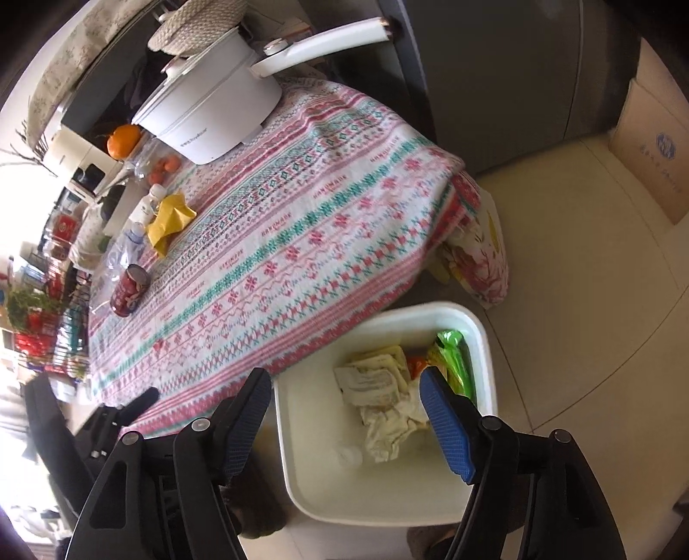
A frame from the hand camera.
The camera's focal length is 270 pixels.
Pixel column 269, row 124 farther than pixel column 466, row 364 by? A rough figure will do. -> Approx. 7 cm.
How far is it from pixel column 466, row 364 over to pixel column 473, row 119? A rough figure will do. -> Approx. 41 cm.
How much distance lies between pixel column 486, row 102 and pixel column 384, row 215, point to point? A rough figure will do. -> Approx. 35 cm.
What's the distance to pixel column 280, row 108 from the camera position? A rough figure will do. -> Approx. 35 cm.
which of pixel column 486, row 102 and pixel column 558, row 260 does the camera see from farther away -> Pixel column 558, row 260.
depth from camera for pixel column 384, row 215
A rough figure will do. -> Approx. 21 cm.
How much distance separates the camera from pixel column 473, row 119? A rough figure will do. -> Approx. 34 cm.
